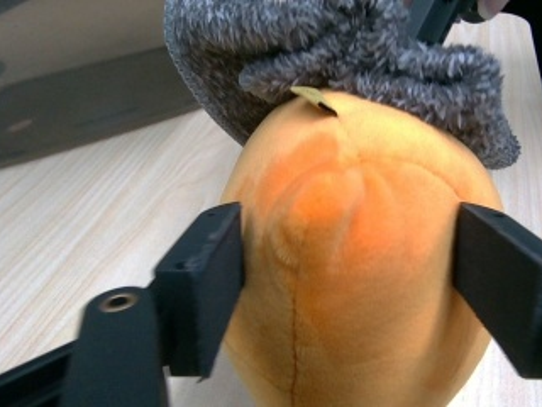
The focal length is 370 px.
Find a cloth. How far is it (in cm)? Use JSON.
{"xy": [356, 58], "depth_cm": 11.1}
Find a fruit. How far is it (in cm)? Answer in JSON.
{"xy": [351, 255], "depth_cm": 8.0}
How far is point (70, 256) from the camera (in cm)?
21.5
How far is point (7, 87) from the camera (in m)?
0.33
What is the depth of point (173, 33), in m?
0.12
